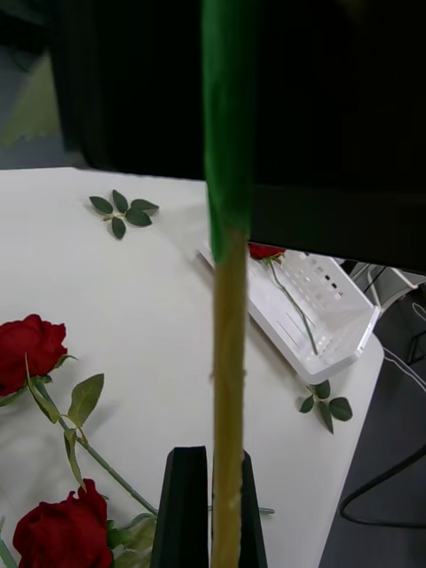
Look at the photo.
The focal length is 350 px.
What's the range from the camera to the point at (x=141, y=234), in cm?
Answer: ~63.8 cm.
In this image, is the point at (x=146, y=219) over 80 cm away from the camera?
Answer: No.
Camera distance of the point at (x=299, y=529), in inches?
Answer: ~18.6 in.
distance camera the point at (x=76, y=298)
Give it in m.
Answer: ~0.480 m.
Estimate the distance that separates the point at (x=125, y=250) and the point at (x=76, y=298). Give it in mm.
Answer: ~139 mm.
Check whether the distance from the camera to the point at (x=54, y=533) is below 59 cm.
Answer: Yes.
